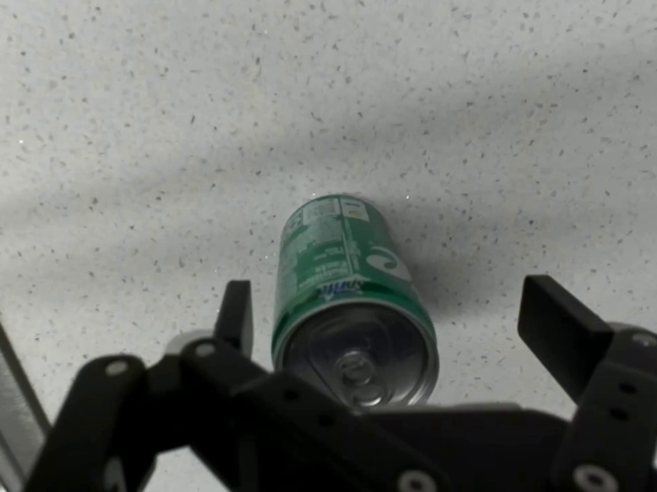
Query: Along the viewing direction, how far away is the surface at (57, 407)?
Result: 0.289 meters
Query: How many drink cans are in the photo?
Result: just one
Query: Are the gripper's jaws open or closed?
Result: open
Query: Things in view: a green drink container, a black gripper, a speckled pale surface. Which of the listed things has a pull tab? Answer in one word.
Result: container
